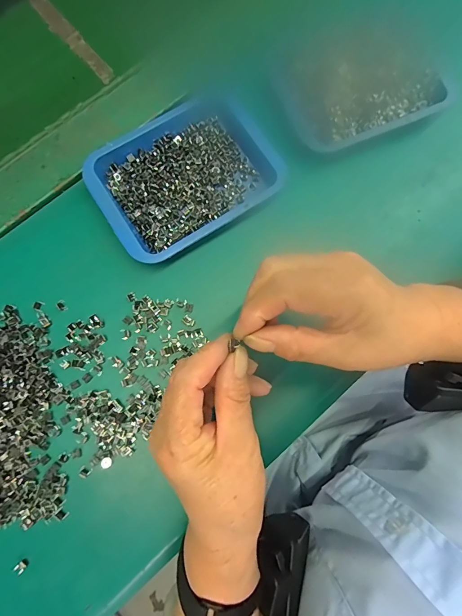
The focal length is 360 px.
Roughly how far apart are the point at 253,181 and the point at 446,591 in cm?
31.4

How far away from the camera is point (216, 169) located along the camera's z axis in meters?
0.332

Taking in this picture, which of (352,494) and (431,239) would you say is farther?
(431,239)

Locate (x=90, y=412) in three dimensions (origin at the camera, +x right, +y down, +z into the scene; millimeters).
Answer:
(-115, 85, 293)

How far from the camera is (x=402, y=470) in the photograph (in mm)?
247

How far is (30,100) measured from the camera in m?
0.354

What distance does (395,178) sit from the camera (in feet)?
1.107

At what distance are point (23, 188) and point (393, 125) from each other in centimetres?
34.2

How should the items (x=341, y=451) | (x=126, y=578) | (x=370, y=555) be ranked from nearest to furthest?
(x=370, y=555) → (x=126, y=578) → (x=341, y=451)

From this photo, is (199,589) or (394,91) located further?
(394,91)

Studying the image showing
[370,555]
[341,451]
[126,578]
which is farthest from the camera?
[341,451]

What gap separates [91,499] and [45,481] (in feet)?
0.128

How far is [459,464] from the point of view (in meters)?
0.219

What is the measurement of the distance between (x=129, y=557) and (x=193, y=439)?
0.553 ft

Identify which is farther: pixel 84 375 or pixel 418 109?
pixel 418 109

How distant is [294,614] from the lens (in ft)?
0.809

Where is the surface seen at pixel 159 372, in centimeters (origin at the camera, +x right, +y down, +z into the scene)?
(-6.1, 5.5, 30.3)

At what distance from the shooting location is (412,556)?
0.190 meters

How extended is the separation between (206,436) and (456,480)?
0.152 meters

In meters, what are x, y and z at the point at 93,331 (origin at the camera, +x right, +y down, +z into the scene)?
(-0.118, 0.020, 0.307)

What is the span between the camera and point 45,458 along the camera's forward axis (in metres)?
0.288

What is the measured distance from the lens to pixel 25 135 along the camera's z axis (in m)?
0.348

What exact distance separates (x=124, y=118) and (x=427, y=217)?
11.78 inches
